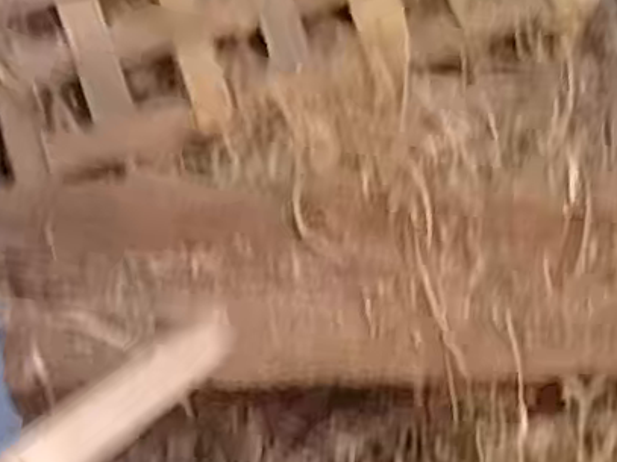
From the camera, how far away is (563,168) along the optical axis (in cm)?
51.8

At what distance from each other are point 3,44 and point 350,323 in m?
0.264

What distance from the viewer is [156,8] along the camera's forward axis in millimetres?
610

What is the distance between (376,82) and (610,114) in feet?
0.451

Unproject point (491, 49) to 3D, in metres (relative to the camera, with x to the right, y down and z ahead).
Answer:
(0.107, -0.106, 0.579)

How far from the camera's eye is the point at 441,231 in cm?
52.0

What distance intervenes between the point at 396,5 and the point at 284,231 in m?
0.152

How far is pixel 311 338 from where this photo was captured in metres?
0.518

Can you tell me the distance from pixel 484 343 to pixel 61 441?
23.9cm

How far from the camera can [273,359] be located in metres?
0.516

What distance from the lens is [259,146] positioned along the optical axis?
0.574 meters

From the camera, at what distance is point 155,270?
0.535m

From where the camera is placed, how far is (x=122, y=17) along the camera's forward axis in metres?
0.610

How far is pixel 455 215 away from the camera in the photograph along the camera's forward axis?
1.708ft

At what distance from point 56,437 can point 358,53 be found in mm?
311

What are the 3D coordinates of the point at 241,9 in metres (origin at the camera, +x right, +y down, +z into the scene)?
(-0.037, -0.128, 0.603)

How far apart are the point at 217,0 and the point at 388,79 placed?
11.8 centimetres

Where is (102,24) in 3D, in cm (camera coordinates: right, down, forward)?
(-11.6, -11.8, 60.9)
